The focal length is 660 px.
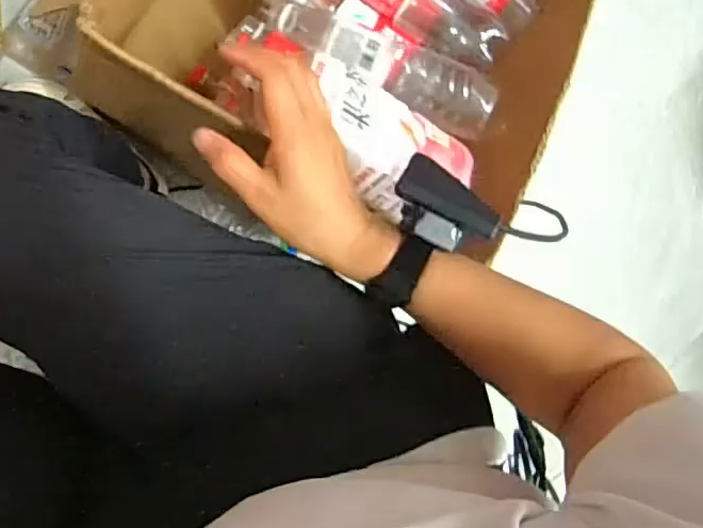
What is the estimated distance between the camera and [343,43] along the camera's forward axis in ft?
1.809

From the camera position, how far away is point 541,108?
1.790 feet

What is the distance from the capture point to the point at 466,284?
404 mm

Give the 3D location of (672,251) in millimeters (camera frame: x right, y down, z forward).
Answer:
(680, 9, 1262)

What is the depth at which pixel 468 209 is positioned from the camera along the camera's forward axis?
15.72 inches

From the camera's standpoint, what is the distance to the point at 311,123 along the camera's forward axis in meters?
0.393

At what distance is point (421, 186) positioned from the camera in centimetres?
40.1

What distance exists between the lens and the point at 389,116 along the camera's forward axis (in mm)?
527

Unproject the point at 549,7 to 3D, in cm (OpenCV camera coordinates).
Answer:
(21.1, -24.0, 60.5)

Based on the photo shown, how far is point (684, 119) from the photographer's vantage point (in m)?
1.218

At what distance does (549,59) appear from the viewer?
0.570 meters
